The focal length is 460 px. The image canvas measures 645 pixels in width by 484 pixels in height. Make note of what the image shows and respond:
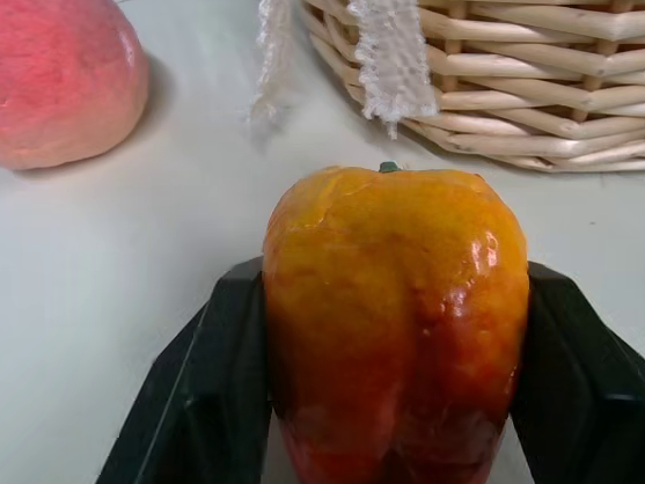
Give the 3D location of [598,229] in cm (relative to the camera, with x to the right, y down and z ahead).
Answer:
(7.6, -0.3, 12.2)

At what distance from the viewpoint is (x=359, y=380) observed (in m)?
0.068

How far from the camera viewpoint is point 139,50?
154 mm

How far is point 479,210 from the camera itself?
7.3 centimetres

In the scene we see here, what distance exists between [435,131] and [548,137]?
0.031 meters

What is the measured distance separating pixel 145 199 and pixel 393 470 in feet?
0.369

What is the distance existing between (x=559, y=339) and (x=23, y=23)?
146 mm

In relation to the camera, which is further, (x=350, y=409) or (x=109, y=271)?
(x=109, y=271)

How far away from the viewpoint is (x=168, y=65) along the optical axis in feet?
0.636

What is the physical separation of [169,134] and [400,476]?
5.43 inches

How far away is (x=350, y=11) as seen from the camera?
0.115 meters

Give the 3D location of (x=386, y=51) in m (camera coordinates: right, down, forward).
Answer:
(0.016, -0.049, 0.116)

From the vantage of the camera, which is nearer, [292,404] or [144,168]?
[292,404]

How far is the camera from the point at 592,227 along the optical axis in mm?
122

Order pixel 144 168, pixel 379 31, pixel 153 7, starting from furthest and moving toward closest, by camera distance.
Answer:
pixel 153 7 → pixel 144 168 → pixel 379 31

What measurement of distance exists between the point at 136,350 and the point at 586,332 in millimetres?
99

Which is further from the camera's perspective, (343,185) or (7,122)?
(7,122)

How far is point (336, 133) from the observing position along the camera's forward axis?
0.515 feet

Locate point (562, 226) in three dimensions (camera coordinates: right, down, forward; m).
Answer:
(0.066, -0.004, 0.123)

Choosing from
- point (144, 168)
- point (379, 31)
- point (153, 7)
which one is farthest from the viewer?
point (153, 7)

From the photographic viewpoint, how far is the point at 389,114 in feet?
0.416

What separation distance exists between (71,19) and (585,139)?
0.146 meters

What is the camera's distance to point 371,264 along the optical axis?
6.9 cm
